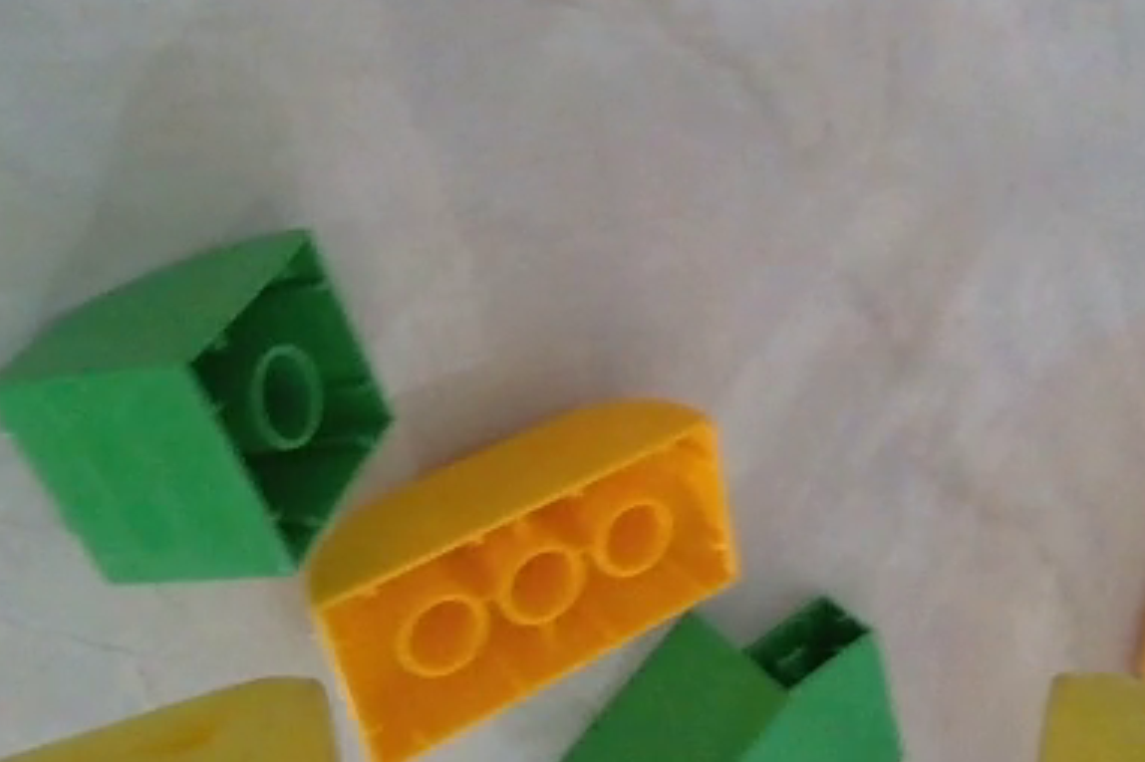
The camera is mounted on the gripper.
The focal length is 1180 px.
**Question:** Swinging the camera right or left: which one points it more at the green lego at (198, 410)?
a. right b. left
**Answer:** b.

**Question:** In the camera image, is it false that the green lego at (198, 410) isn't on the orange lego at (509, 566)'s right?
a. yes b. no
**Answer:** b.

